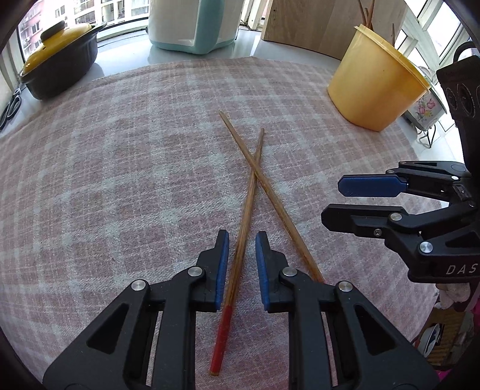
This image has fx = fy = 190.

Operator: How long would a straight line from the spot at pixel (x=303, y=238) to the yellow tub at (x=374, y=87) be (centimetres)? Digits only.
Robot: 21.5
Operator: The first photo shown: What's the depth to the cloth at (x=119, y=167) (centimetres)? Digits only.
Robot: 13.4
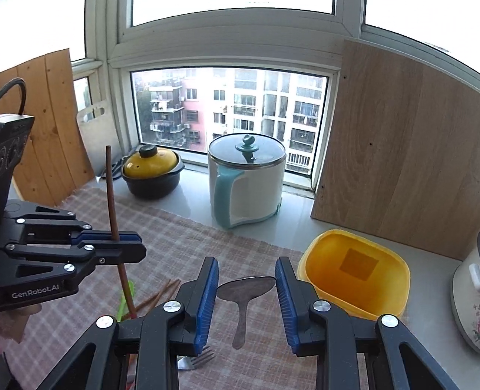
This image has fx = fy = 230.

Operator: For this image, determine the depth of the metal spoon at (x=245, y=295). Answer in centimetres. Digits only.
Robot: 12.1
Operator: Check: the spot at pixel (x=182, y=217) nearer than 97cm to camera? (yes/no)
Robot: yes
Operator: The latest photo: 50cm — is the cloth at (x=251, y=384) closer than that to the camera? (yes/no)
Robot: yes
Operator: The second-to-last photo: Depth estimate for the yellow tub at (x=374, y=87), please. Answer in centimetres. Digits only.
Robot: 16.6
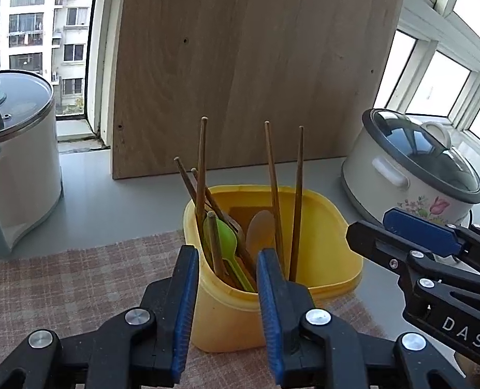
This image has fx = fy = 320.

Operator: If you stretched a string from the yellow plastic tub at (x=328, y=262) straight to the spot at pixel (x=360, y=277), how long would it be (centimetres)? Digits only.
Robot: 5.6
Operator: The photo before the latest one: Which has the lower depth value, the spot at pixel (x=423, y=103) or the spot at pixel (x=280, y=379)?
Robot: spot at pixel (x=280, y=379)
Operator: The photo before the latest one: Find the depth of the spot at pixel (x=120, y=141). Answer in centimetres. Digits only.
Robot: 74.1
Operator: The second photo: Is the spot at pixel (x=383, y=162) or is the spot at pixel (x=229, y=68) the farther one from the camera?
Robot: spot at pixel (x=229, y=68)
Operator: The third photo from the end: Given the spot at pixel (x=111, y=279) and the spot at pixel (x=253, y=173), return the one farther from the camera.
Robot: spot at pixel (x=253, y=173)
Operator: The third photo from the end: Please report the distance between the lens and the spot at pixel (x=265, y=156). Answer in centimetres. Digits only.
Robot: 16.9
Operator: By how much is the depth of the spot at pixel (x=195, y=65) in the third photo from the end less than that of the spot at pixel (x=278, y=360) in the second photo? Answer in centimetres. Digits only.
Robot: 5.1
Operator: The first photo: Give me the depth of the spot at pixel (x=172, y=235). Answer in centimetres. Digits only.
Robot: 12.3
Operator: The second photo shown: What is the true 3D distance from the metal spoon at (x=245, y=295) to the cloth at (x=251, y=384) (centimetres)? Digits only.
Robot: 23.3
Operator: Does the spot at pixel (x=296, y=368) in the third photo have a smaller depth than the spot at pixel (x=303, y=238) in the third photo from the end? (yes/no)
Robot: yes
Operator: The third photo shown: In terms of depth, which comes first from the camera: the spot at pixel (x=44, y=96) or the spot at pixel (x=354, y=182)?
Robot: spot at pixel (x=44, y=96)
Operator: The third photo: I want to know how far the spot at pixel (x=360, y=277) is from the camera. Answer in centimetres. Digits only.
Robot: 24.1
